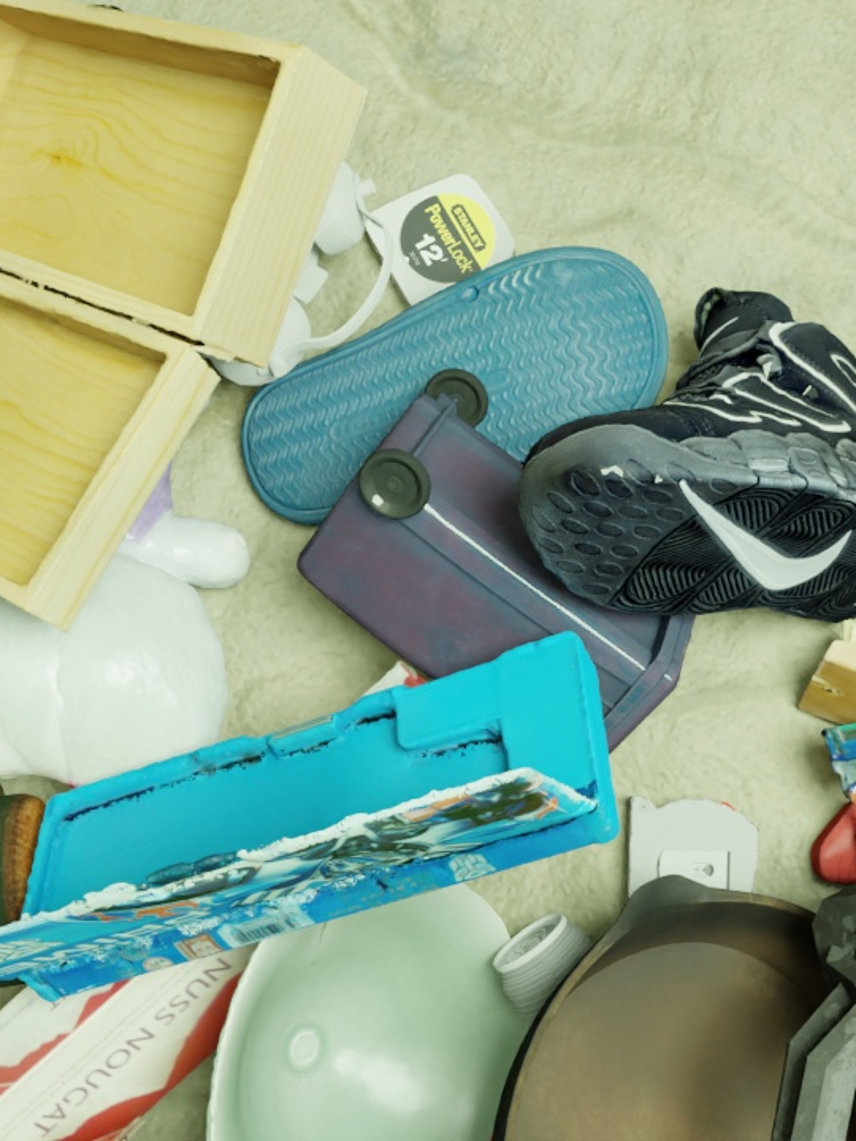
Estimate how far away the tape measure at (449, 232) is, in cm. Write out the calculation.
Opposite edges: (384, 260), (495, 205)
Actual size parallel to the image plane ≈ 6.2 cm
Apparent size = √((495 − 384)² + (260 − 205)²) = 124 px
Focal length ≈ 1450 px
Distance = focal length × actual size ÷ apparent size = 1450 × 6.2 ÷ 124 = 72.5 cm
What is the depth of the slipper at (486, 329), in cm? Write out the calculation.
Opposite edges: (246, 474), (658, 296)
Actual size parallel to the image plane ≈ 21.4 cm
Apparent size = √((658 − 246)² + (474 − 296)²) = 449 px
Distance = focal length × actual size ÷ apparent size = 1450 × 21.4 ÷ 449 = 69.1 cm
